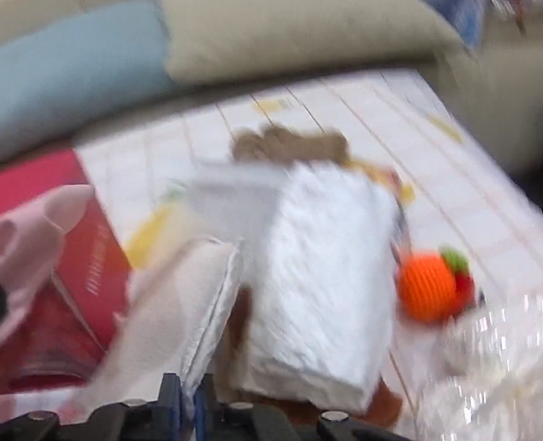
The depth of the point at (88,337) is 24.6 cm.
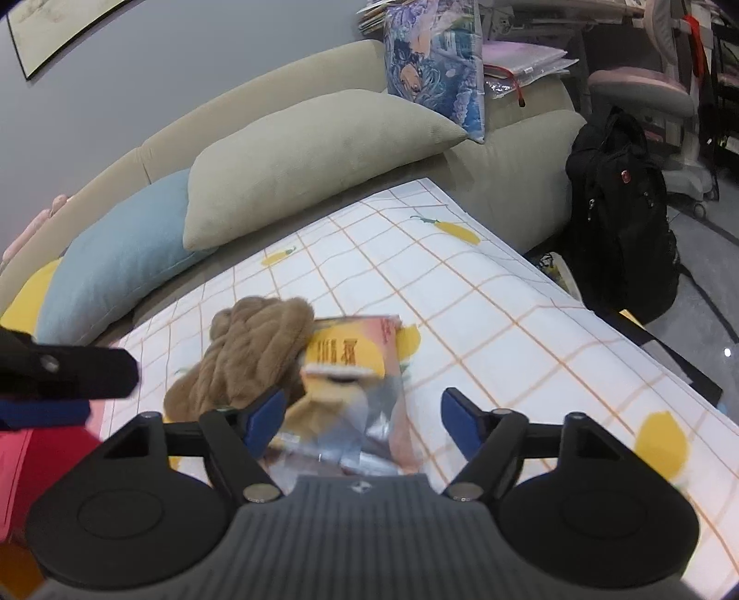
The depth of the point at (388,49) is 64.2 cm.
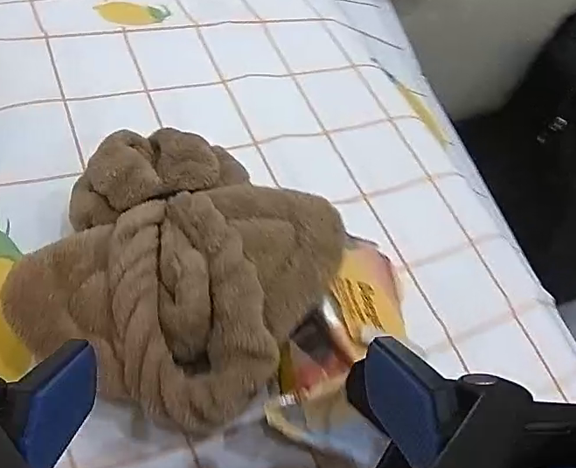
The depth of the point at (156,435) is 25.7 cm.
